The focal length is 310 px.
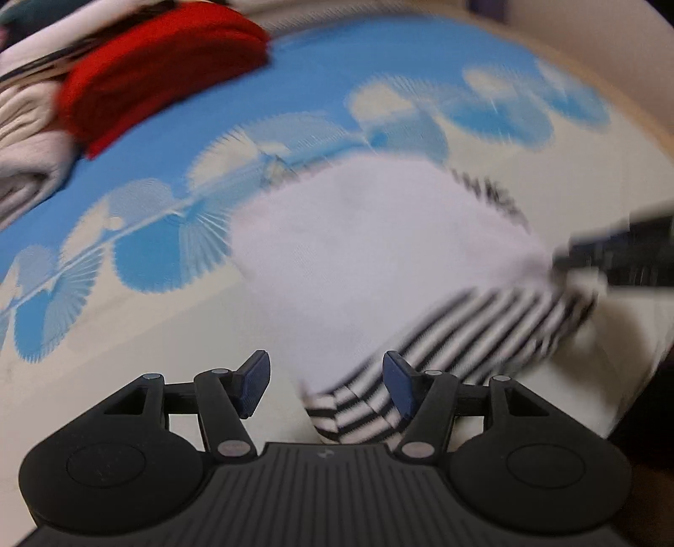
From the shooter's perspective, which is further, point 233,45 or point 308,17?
point 308,17

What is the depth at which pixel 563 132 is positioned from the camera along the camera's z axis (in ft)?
1.372

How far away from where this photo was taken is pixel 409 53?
25.63 inches

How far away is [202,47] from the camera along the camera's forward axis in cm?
54.7

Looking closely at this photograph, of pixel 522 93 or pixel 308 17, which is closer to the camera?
pixel 522 93

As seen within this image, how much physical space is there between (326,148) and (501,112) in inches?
13.71

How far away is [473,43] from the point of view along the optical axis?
0.698m

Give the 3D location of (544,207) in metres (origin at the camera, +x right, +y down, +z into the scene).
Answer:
(0.279, -0.095, 0.331)

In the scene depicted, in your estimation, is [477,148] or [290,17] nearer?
[477,148]

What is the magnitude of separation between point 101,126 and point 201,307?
0.659 meters

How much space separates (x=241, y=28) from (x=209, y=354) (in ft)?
2.497

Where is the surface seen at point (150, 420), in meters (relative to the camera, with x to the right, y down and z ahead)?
(-0.045, 0.035, 0.064)

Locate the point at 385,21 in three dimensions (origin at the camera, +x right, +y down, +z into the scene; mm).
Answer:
(211, -993, 877)

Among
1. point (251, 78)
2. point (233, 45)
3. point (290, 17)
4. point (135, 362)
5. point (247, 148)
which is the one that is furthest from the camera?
point (290, 17)

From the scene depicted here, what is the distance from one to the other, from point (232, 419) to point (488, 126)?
55.3cm

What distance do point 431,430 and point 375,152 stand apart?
425 millimetres

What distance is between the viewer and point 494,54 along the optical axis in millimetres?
638

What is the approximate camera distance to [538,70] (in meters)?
0.580

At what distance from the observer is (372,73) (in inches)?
23.12

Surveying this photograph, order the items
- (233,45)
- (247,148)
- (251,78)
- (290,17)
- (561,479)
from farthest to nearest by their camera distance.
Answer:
(290,17) > (251,78) > (233,45) > (247,148) > (561,479)

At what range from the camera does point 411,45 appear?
2.256 ft

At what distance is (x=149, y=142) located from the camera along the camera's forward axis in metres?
0.568

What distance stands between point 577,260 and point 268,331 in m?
0.278
